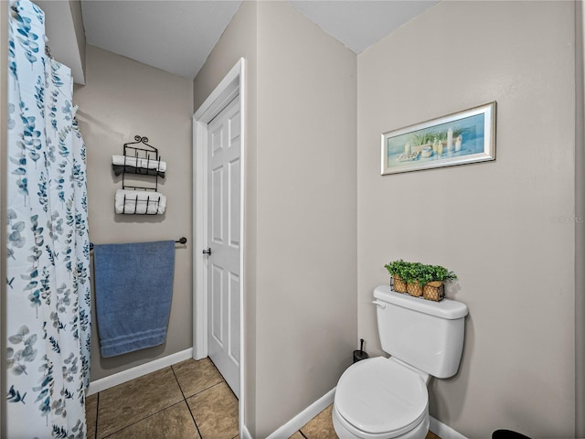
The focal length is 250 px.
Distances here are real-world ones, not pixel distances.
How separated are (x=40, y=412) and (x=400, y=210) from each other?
1.67 meters

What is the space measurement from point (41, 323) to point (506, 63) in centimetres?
198

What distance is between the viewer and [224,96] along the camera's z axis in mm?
1596

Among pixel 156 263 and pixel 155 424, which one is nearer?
pixel 155 424

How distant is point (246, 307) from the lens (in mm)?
1325

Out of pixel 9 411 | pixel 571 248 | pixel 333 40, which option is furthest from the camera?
pixel 333 40

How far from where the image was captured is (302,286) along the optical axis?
1412 millimetres

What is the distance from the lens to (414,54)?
1424 millimetres

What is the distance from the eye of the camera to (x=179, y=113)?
2.01 m

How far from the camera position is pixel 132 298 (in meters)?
1.76

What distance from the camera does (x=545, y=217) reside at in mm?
1017

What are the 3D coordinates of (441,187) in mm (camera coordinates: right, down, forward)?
(796, -168, 1312)

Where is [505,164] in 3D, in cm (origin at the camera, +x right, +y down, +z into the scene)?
(96, -25, 111)

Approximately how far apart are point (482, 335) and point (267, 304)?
1.06 m

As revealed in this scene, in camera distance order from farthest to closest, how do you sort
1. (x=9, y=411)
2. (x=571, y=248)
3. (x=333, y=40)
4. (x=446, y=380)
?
(x=333, y=40)
(x=446, y=380)
(x=571, y=248)
(x=9, y=411)

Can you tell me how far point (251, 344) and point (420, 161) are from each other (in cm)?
135

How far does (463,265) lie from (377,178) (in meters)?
0.69

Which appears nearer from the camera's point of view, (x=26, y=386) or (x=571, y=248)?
(x=26, y=386)

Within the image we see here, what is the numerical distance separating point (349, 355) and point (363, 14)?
6.95 ft

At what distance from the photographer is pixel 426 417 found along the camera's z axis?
1.03m

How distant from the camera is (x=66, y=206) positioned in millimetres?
1004

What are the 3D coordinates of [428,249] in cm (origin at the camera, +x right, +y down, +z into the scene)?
(76, 17, 137)

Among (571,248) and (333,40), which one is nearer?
(571,248)
